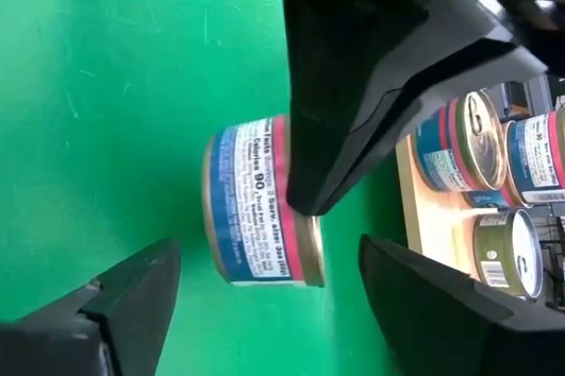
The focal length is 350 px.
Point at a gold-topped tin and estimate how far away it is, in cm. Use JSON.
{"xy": [258, 202], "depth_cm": 13.1}
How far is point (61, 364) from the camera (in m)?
0.048
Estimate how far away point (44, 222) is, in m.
0.159
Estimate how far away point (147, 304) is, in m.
0.077
